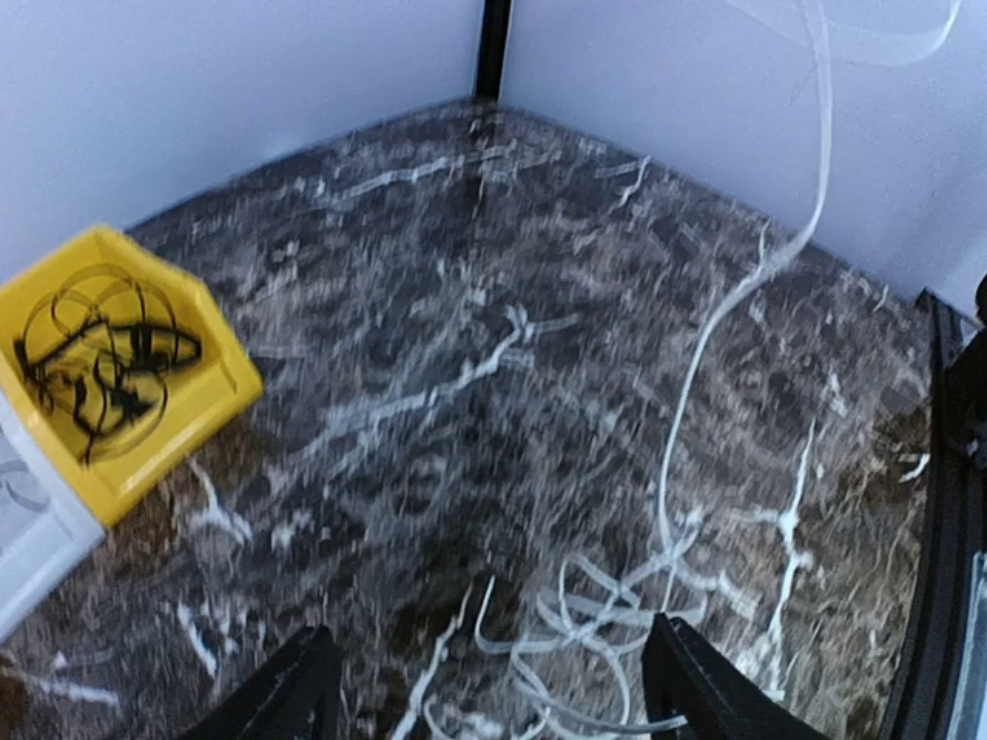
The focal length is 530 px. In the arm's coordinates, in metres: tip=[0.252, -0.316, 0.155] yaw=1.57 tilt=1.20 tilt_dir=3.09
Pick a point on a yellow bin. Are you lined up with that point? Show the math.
Yellow bin: at (125, 369)
Where the gripper would land, going straight down: (454, 728)
Offset right in the picture ~ -0.210 m
Offset up in the picture ~ 0.170 m
Picture right, in the arm's axes = (cos(yaw), sin(yaw)) = (cos(1.57), sin(1.57)) = (0.001, 1.000)
Picture up, in the arm's axes = (-sin(yaw), cos(yaw)) = (-1.000, 0.001)
Move = offset right * picture right + offset up * picture up = -0.210 * (0.001, 1.000) + 0.170 * (-1.000, 0.001) = (-0.170, -0.210) m
Target = tip + move = (0.252, -0.316) + (-0.170, -0.210) = (0.082, -0.526) m
Length of the move = sqrt((-0.170)**2 + (-0.210)**2) = 0.270 m
Lined up (within 0.02 m)? 0.270 >= 0.02, so no
